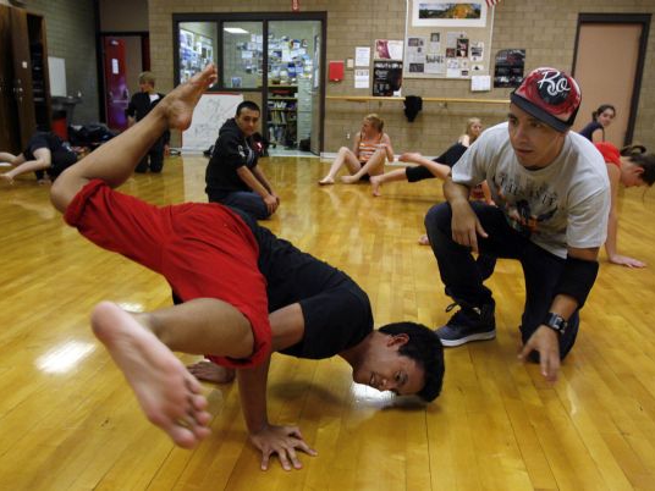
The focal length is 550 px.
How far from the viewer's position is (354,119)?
885 cm

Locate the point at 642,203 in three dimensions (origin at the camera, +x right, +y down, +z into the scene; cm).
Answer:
(322, -43, 566)

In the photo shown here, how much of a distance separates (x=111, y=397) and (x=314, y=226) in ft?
8.29

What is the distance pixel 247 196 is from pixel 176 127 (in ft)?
7.90

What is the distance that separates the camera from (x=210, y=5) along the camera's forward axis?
29.1ft

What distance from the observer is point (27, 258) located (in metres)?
3.00

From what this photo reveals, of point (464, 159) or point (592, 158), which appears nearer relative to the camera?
point (592, 158)

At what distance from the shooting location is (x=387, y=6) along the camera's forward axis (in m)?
8.40

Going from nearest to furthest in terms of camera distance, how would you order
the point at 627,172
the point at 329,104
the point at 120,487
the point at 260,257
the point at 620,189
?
the point at 120,487
the point at 260,257
the point at 627,172
the point at 620,189
the point at 329,104

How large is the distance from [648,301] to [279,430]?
207 cm

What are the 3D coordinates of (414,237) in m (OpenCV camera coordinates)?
(0.61, -0.06, 3.84)

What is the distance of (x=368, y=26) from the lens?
8.50 meters

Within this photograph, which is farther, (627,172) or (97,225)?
(627,172)

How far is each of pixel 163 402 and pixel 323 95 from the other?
8373mm

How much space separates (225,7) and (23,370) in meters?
8.27

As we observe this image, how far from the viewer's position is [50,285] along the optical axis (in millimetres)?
2572

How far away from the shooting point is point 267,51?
29.3 ft

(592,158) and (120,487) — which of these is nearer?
(120,487)

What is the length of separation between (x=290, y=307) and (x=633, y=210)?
4936 millimetres

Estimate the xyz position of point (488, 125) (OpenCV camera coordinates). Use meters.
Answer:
(2.51, -1.88, 8.62)

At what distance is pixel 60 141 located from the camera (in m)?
5.80

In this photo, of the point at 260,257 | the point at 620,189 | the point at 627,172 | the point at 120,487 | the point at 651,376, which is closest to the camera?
the point at 120,487

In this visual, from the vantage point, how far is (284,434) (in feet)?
4.62
